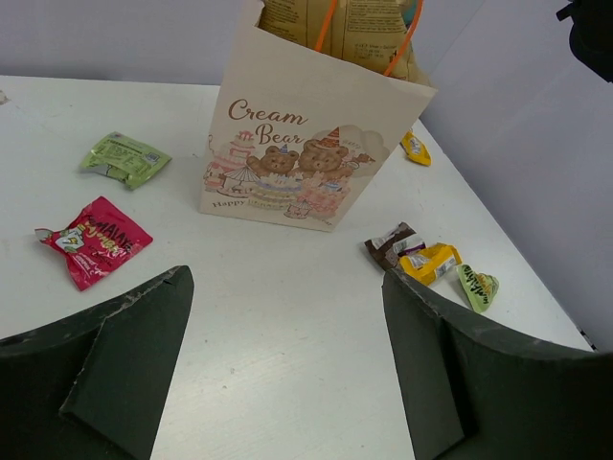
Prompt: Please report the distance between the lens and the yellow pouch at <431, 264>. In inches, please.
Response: 24.0

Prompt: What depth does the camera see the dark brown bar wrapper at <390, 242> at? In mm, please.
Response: 600

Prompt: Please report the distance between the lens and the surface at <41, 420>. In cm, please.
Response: 6.6

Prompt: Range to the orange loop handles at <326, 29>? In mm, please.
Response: 350

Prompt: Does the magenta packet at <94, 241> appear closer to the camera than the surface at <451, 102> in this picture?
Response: yes

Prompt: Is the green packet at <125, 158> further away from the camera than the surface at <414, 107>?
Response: yes

